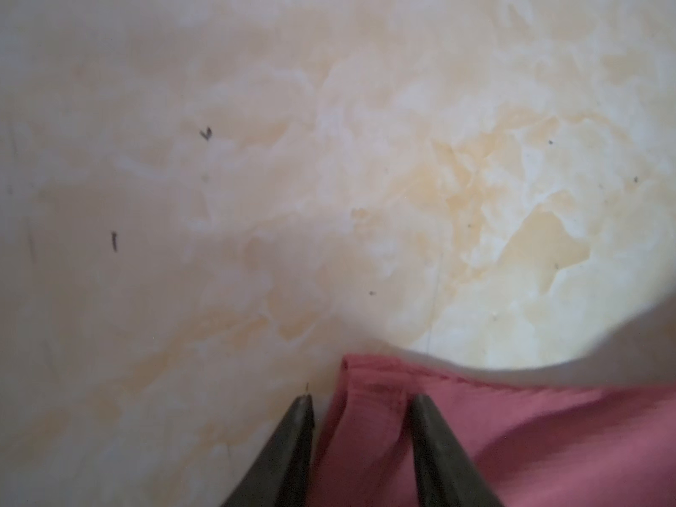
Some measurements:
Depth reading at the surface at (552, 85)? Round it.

12cm

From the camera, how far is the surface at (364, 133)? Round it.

12cm

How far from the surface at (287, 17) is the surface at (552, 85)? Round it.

12cm

